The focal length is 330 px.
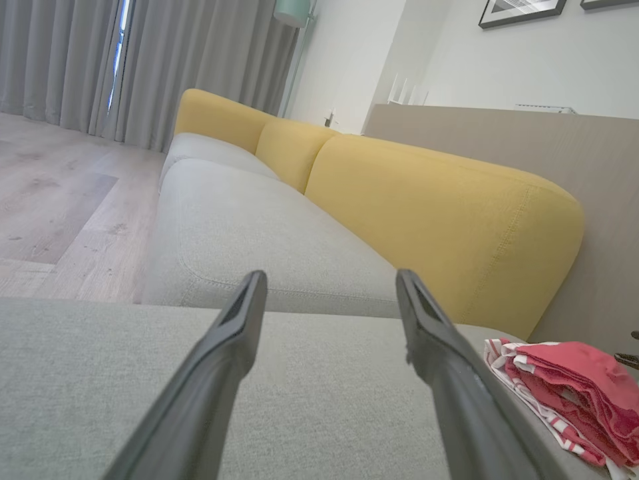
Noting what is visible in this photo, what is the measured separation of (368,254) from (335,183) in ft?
1.985

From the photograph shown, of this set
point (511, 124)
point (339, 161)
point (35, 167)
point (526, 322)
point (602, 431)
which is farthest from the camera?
point (35, 167)

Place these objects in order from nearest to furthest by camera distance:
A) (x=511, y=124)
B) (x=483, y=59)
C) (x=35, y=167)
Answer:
(x=511, y=124)
(x=483, y=59)
(x=35, y=167)

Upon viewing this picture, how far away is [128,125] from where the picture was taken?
3031 mm

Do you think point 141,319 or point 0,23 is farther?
point 0,23

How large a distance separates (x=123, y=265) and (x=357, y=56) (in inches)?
71.74

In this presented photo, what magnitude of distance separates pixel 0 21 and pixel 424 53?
10.479ft

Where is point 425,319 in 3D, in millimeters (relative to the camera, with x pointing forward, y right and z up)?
(81, 27, -20)

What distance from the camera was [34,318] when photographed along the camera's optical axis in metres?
0.264

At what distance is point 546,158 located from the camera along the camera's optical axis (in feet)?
3.002

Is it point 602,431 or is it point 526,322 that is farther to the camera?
point 526,322

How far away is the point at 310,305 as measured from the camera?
1.837ft

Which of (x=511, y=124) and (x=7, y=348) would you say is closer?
(x=7, y=348)

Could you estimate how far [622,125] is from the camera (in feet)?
2.501

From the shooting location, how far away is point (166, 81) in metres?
3.019

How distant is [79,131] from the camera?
288.4cm

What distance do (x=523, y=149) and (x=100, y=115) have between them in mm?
3321

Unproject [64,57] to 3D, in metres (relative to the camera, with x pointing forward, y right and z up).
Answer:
(2.717, -2.118, 1.513)

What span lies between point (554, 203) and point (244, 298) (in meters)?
0.801

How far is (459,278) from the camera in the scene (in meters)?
0.733

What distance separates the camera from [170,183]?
107.9 cm

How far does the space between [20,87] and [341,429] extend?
373.2cm

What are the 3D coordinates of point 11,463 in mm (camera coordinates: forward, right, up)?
(151, -153, -110)
